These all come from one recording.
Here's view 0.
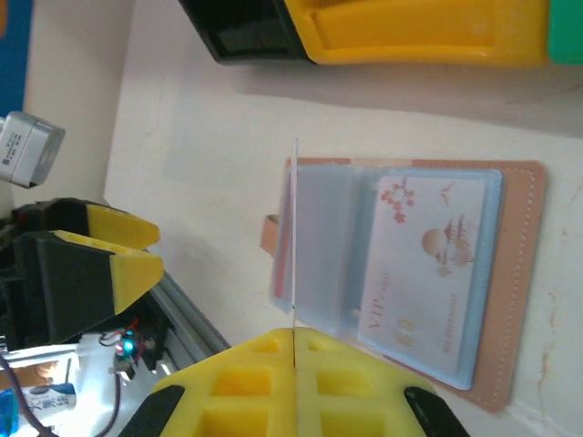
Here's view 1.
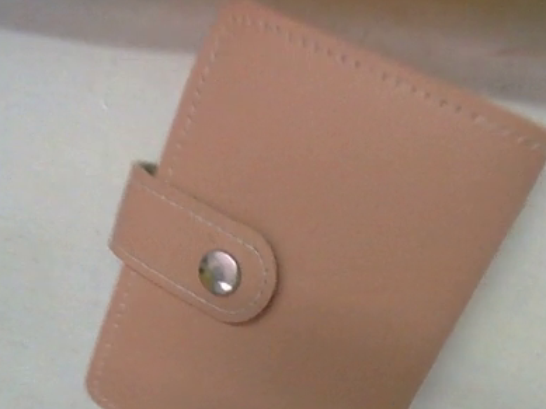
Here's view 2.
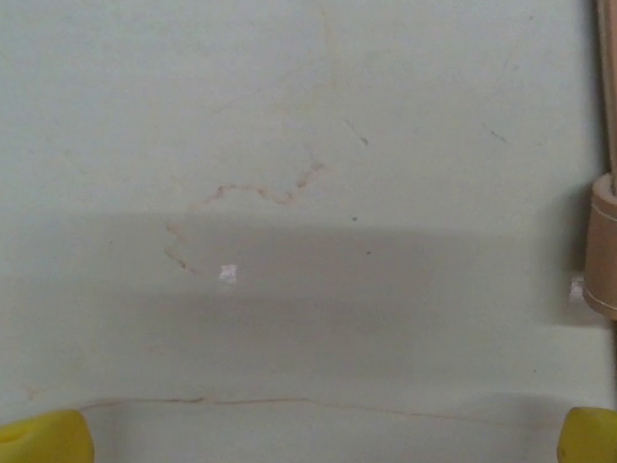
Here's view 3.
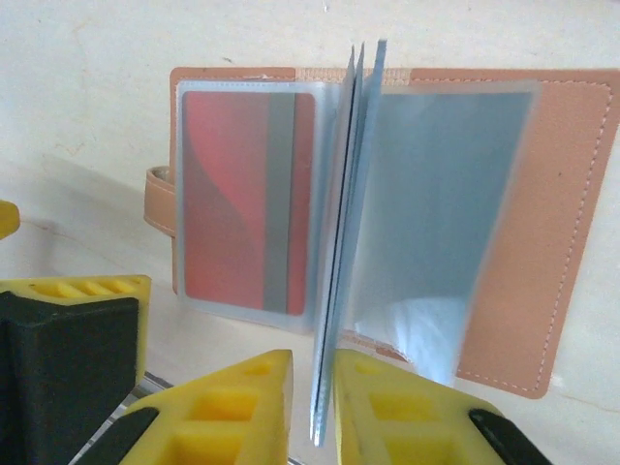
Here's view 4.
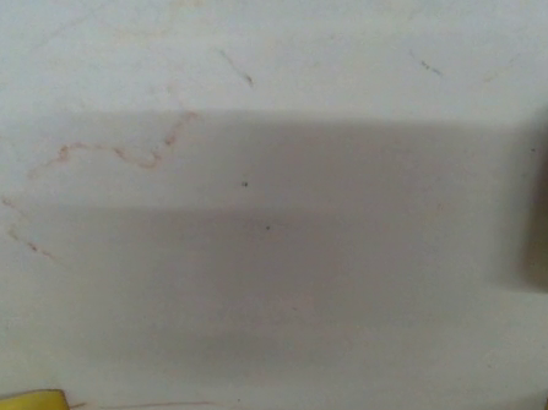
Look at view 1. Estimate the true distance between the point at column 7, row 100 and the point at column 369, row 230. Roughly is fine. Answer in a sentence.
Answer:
The segment joining the point at column 7, row 100 and the point at column 369, row 230 has a length of 0.11 m.
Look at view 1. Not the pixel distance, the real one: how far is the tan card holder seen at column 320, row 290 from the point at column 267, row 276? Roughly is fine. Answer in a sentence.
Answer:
The straight-line distance between the tan card holder seen at column 320, row 290 and the point at column 267, row 276 is 0.01 m.
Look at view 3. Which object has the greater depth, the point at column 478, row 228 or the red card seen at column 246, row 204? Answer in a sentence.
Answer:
From the camera's viewpoint, the farther of the point at column 478, row 228 and the red card seen at column 246, row 204 is the red card seen at column 246, row 204.
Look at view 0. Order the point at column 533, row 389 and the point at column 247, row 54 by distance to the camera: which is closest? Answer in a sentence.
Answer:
Weighing the point at column 533, row 389 against the point at column 247, row 54 for camera distance, the nearer is the point at column 533, row 389.
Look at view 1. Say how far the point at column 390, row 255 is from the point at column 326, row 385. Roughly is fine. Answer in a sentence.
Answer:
Measured point to point, the point at column 390, row 255 and the point at column 326, row 385 are 0.03 m apart.
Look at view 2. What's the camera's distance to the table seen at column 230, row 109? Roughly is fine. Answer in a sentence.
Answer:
The camera's distance to the table seen at column 230, row 109 comes out to 0.09 m.
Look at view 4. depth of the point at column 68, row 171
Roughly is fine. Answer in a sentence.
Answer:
The estimated depth of the point at column 68, row 171 from the camera is 0.07 m.
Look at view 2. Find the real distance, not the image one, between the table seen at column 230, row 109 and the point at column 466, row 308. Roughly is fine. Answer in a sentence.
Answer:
The point at column 466, row 308 lies at a distance from the table seen at column 230, row 109 of about 0.06 m.
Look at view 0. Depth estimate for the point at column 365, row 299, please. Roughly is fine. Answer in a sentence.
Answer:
The point at column 365, row 299 is at a depth of 0.19 m.
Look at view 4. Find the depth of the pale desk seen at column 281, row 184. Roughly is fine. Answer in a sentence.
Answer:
From where the picture was taken, the pale desk seen at column 281, row 184 is about 0.07 m away.
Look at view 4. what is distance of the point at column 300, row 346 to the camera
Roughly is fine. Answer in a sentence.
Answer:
The z-distance from the camera to the point at column 300, row 346 is 0.08 m.
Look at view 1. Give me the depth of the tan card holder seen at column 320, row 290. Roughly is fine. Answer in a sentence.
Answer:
In camera coordinates, the tan card holder seen at column 320, row 290 has a depth of 0.11 m.
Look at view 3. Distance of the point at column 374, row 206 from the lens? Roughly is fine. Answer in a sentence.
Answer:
The camera's distance to the point at column 374, row 206 comes out to 0.13 m.
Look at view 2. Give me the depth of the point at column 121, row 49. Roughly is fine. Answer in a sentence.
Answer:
The point at column 121, row 49 has a depth from the camera of 0.09 m.
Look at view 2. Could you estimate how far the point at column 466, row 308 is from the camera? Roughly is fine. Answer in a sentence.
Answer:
The scene depth at the point at column 466, row 308 is 0.10 m.
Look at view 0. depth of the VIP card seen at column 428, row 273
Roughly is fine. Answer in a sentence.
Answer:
From the lens, the VIP card seen at column 428, row 273 is about 0.17 m away.
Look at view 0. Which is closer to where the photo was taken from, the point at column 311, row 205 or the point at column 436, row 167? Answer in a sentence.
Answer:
In the comparison between the point at column 311, row 205 and the point at column 436, row 167, the closer to the camera is the point at column 436, row 167.
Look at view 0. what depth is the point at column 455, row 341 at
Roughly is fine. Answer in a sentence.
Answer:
The camera's distance to the point at column 455, row 341 comes out to 0.16 m.
